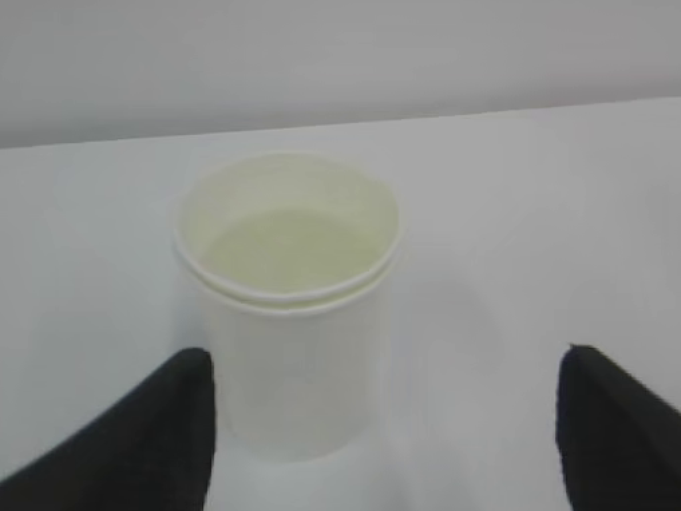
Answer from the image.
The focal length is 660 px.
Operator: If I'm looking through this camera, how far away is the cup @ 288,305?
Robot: 17.5 cm
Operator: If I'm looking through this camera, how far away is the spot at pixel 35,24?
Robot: 37.8 cm
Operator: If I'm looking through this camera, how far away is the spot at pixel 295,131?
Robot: 41.6 cm
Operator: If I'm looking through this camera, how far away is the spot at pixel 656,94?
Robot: 47.3 cm
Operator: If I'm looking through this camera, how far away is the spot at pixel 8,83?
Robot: 39.9 cm
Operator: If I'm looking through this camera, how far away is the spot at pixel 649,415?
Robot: 9.1 cm
